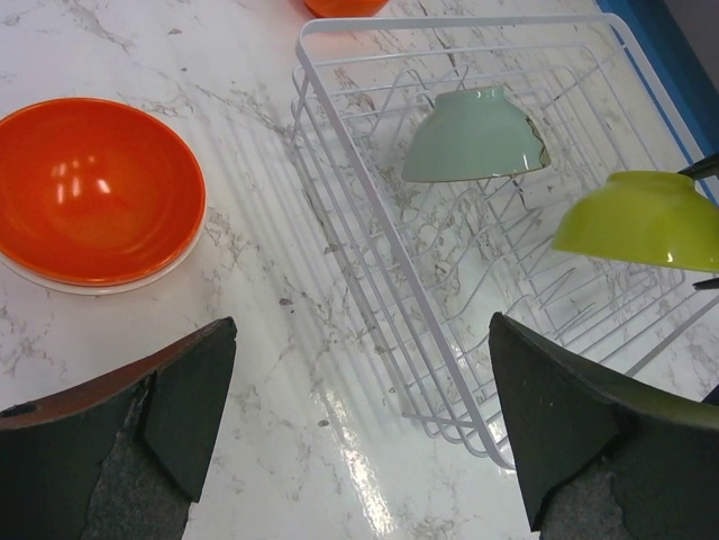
What width must the gripper clear to close on the pale green bowl seen at column 475, row 135?
[A] 146 mm
[B] 91 mm
[C] 235 mm
Answer:
B
distance from the rack seen at column 435, row 258 to the lime green bowl seen at column 647, row 218?
[A] 182 mm
[B] 100 mm
Answer:
A
